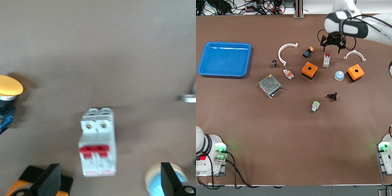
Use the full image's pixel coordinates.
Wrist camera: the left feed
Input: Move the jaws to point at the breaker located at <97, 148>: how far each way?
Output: Getting the TCP in line with the breaker located at <97, 148> takes 1.5cm left and 0.9cm up.
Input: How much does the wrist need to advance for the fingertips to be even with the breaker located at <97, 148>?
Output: Along the tool axis, the breaker located at <97, 148> sits beyond the tool tip by 2.3cm.
